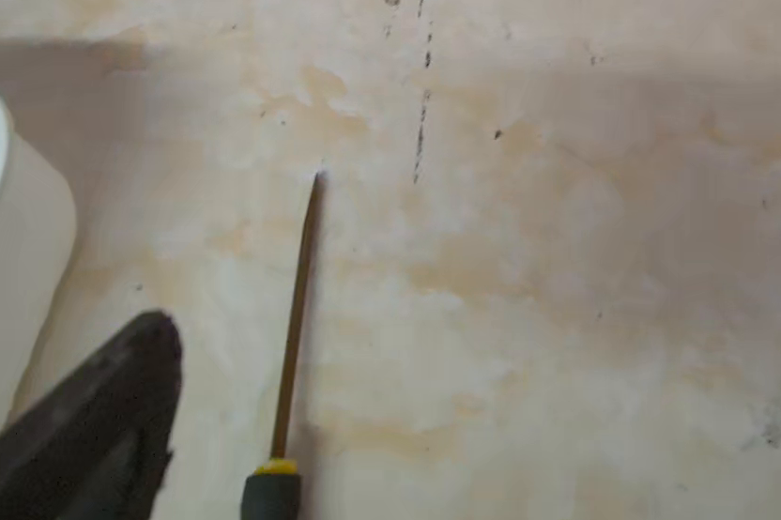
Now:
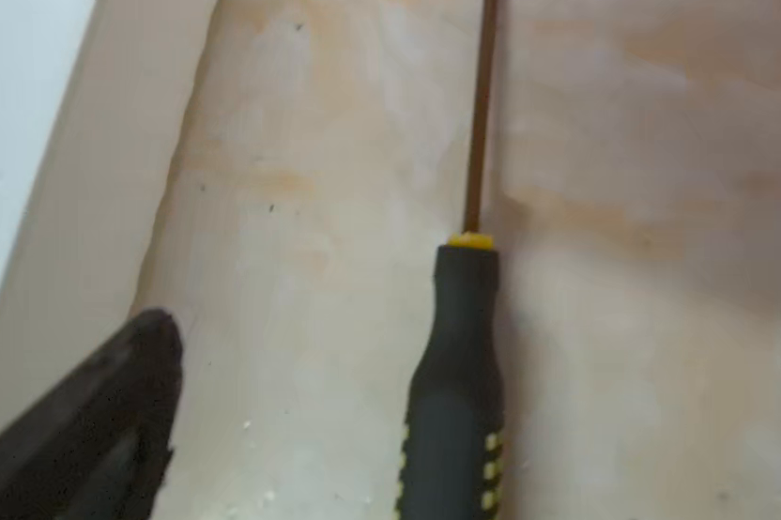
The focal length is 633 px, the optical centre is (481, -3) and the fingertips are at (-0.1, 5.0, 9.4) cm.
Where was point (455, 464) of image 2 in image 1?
out of view
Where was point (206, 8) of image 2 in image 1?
[54, 280]
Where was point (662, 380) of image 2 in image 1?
out of view
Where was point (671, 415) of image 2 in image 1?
out of view
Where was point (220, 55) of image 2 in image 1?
[60, 324]
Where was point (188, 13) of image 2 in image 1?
[36, 287]
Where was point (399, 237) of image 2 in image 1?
[213, 477]
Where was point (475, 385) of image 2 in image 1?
out of view
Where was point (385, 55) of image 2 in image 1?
[214, 306]
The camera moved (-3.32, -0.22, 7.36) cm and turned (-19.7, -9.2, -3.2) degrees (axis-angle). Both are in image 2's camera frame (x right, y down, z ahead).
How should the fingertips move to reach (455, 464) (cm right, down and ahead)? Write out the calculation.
Same point in image 1: out of view, so can't triangulate
Depth ~ 15.4 cm
Right of the camera ~ -0.7 cm
Down from the camera ~ 10.7 cm
Offset = (right, down, depth) - fingertips = (-0.7, 10.7, 15.4) - (-0.1, 5.0, 9.4) = (-0.6, 5.7, 6.0) cm
If I closed now, would that point be between the fingertips? no
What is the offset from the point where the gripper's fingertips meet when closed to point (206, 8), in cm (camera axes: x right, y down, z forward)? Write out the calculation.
Same point in image 1: (54, 280)
Lens distortion: small
Without the rotation = (54, 280) rotated by (19.7, 9.2, 3.2) degrees = (207, 15)
Shift in y = 15 - 8 = 7 px, too small to triangulate
Depth ~ 22.0 cm
Right of the camera = (x - centre x) * depth / focal length = (206 - 481) * 22.0 / 633 = -9.6 cm
Down from the camera = (y - centre y) * depth / focal length = (8 - (-3)) * 22.0 / 633 = 0.4 cm
Offset = (right, down, depth) - fingertips = (-9.6, 0.4, 22.0) - (-0.1, 5.0, 9.4) = (-9.5, -4.6, 12.6) cm
If I closed now, would that point be between the fingertips? no
